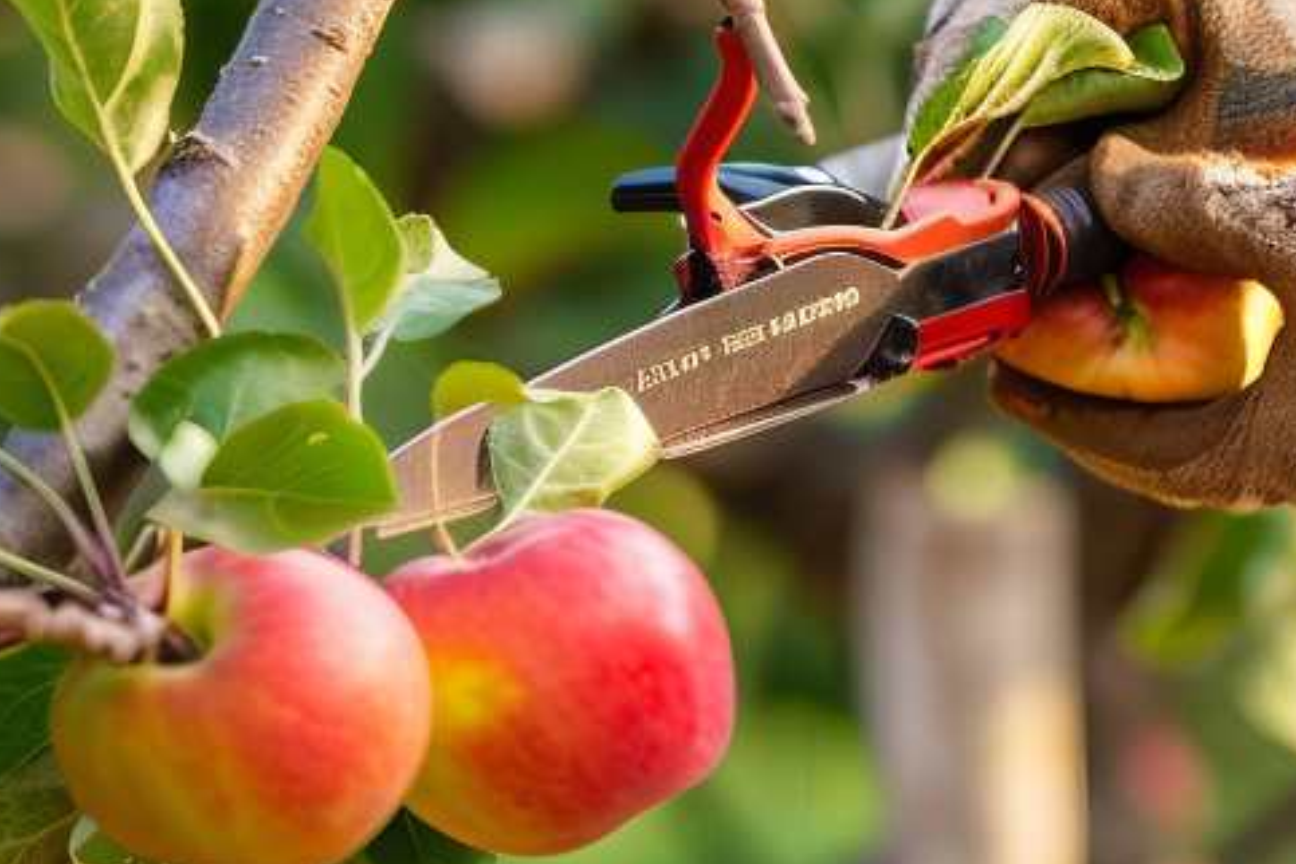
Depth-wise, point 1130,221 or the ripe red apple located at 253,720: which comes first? Looks like the ripe red apple located at 253,720.
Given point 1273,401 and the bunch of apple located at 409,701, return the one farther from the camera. The farther one is point 1273,401.
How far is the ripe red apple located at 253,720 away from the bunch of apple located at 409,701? I get 2 inches.
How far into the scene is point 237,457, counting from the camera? 36 inches from the camera.
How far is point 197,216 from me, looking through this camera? Its depth is about 39 inches.
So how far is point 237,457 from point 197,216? About 4 inches.
